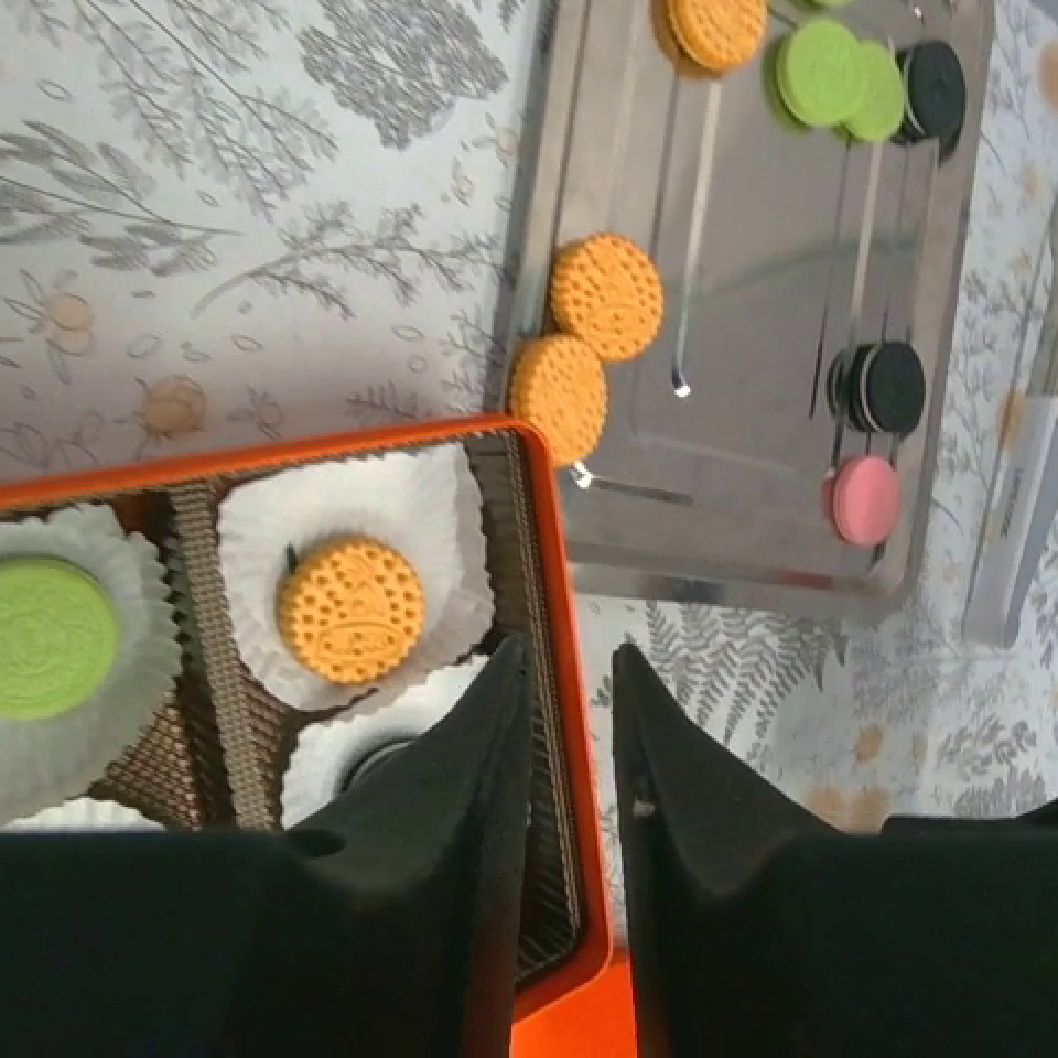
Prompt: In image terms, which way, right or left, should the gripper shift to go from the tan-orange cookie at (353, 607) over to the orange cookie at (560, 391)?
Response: Right.

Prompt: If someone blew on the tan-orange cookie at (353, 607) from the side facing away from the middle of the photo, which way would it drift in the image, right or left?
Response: Right.

